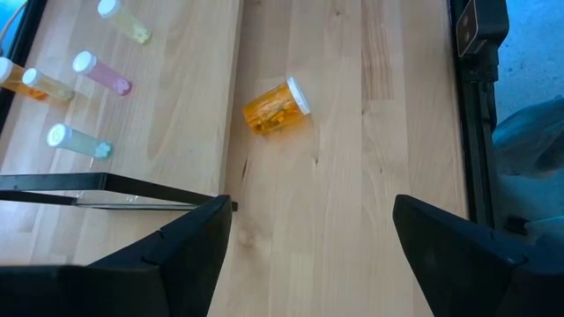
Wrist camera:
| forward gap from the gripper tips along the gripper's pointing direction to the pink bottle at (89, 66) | 24.3 cm. |
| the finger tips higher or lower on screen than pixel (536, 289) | Higher. |
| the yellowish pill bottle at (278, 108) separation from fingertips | 21.9 cm. |
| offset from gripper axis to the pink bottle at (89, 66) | Left by 23.4 cm; up by 4.7 cm. |
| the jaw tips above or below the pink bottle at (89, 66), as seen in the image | Below. |
